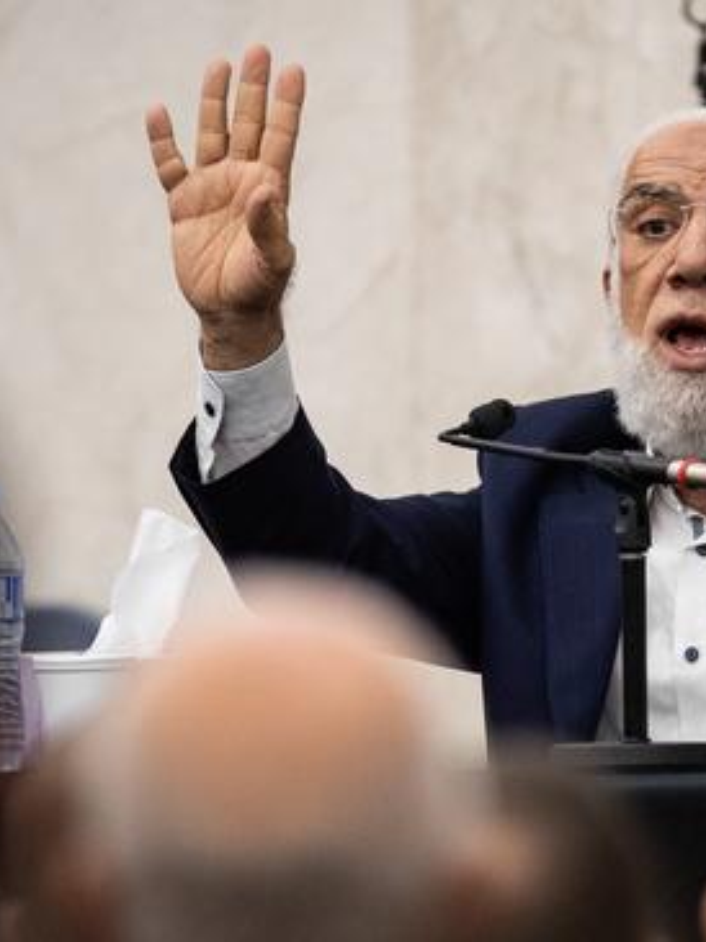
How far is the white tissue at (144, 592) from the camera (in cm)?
565.6
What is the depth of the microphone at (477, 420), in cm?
611.3
